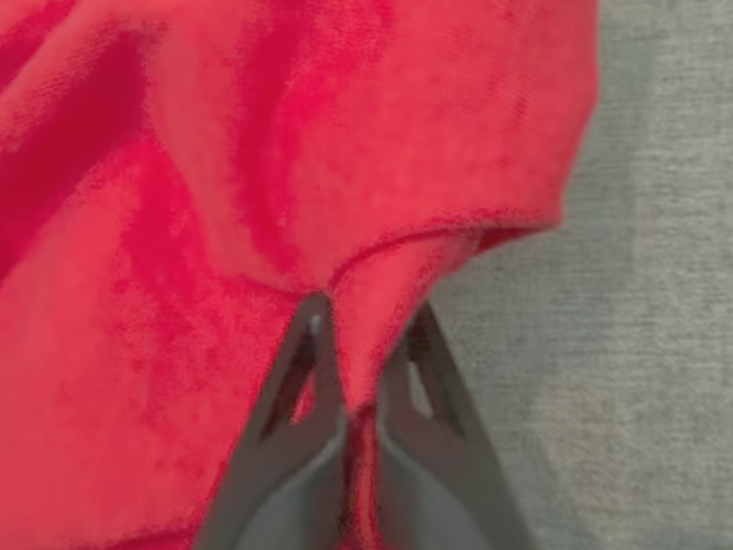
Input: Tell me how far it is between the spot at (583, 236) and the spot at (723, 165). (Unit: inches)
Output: approx 1.0 inches
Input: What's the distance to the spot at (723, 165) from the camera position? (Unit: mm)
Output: Looks like 143 millimetres.
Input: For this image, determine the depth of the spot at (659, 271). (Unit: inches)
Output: 5.6 inches from the camera.
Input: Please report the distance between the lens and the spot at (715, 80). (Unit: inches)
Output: 5.8 inches.
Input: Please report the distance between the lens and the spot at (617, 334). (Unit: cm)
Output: 14.1 centimetres from the camera.
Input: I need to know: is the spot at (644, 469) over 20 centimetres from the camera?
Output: No
